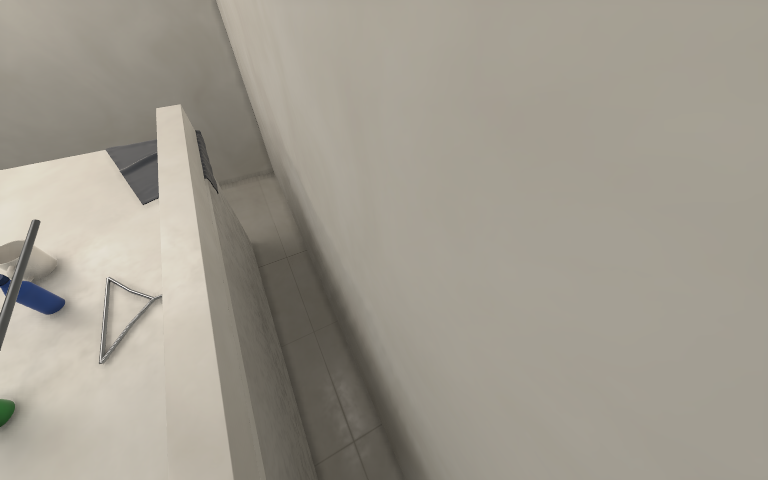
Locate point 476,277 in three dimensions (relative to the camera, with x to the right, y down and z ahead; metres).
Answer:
(0.064, 0.026, 0.187)

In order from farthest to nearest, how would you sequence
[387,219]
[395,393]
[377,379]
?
[377,379]
[395,393]
[387,219]

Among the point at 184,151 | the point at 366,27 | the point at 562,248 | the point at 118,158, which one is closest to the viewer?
the point at 562,248

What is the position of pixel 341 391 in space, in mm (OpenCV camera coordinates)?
(-226, 805, 1444)

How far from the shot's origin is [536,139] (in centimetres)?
11.4

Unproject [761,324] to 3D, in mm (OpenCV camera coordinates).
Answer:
(103, 23, 74)

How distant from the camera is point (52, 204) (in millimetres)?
1032

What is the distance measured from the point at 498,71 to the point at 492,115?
1.8 cm

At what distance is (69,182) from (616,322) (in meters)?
1.723

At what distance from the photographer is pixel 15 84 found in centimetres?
145.4

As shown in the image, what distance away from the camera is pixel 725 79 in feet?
0.215

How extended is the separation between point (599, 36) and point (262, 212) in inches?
93.75

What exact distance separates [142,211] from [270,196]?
1.329 m

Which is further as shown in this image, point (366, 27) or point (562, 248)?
point (366, 27)

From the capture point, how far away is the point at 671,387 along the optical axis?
0.100 m

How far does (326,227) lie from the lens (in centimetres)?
74.1

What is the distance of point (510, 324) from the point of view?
0.171 m

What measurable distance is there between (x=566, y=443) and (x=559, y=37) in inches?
8.24

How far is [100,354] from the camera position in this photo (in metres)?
0.707

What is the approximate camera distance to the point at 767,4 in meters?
0.057

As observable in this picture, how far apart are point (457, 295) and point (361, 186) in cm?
19.0

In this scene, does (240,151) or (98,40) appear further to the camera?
(240,151)

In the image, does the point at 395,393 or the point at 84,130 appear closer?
the point at 395,393
